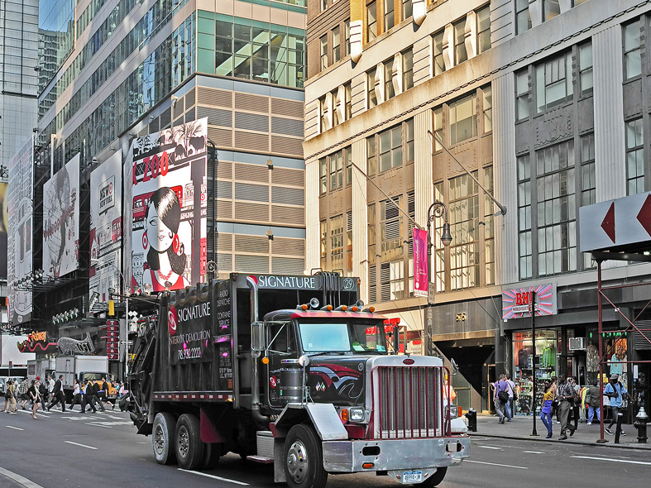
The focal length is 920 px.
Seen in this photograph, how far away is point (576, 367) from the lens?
118 feet

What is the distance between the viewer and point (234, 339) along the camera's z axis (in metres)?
15.8

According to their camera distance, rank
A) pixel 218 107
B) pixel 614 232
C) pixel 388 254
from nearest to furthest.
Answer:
pixel 614 232 → pixel 388 254 → pixel 218 107

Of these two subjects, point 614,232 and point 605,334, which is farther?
point 605,334

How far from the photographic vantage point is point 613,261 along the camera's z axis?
33371 millimetres

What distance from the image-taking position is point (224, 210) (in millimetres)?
65707

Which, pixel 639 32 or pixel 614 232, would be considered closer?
pixel 614 232

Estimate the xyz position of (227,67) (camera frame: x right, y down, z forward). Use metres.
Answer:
(-7.20, -13.03, 67.87)

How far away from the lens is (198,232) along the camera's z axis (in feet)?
211

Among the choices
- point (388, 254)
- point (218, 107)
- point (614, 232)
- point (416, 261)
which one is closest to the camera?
point (614, 232)

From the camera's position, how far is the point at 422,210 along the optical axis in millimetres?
44714

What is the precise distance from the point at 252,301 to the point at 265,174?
5238cm

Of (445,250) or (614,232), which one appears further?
(445,250)

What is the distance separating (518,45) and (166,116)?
1475 inches

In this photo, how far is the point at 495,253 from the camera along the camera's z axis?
131ft

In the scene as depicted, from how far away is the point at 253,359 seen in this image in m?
15.3

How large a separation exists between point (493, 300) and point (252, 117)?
3322cm

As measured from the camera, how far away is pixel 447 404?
14.0m

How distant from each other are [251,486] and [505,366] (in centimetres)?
2583

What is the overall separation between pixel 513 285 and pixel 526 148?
579 centimetres

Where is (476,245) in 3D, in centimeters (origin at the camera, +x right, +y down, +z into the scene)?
(685, 6, 4131)

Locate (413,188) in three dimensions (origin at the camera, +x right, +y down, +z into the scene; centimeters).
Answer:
(440, -280, 4591)

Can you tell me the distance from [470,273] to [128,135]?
145 feet
